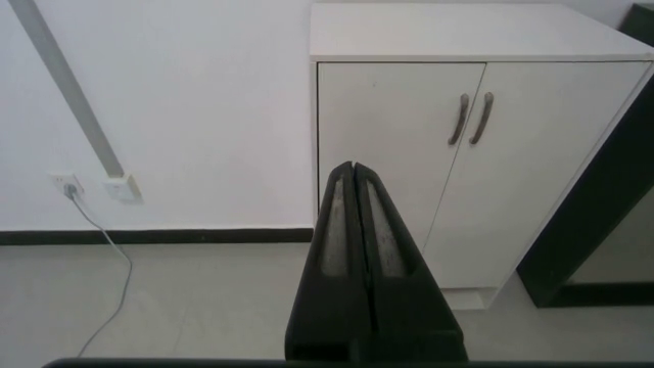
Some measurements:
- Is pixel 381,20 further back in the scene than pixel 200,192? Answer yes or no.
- no
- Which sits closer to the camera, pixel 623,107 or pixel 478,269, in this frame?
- pixel 623,107
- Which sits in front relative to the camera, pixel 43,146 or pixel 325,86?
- pixel 325,86
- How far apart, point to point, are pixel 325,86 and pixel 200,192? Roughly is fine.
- 62 cm
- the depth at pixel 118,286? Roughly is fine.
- 97 cm
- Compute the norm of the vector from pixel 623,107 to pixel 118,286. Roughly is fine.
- 121 cm
